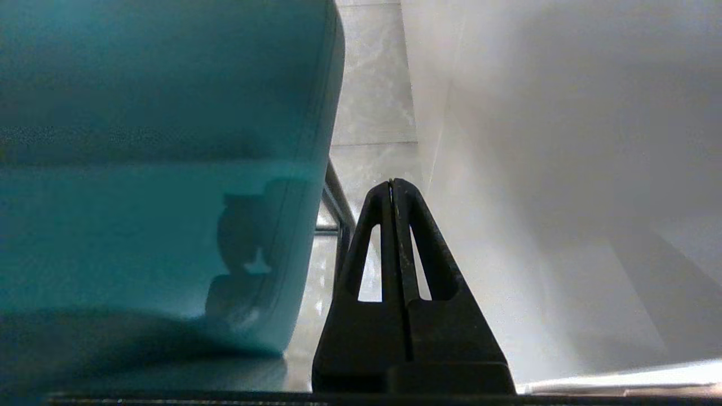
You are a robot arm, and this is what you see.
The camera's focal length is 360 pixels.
Find the depth of the point at (314, 296). (in millimeters)
=> About 771 mm.
Find the depth of the point at (397, 80). (in millimeters)
=> About 1074 mm.
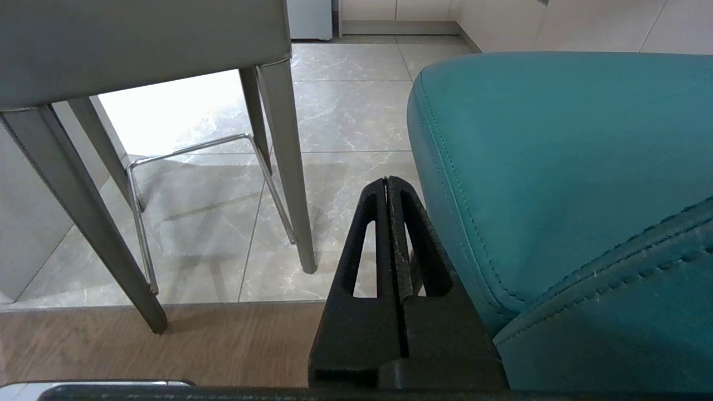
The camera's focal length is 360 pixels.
Find the depth of the point at (440, 218). (in millimeters)
=> About 228 mm.
Find the depth of the point at (495, 233). (in millimeters)
=> About 178 mm.
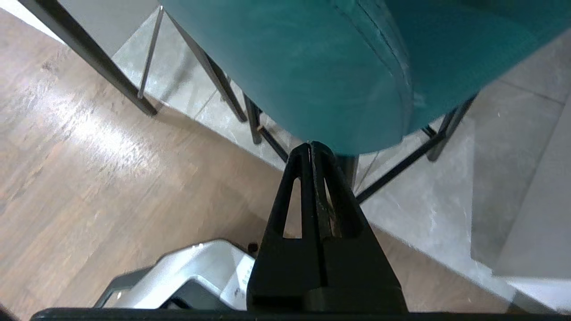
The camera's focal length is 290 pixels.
Find the depth of the point at (55, 183). (in millimeters)
=> About 1019 mm.
Find the depth of the point at (258, 184). (in millimeters)
=> About 903 mm.
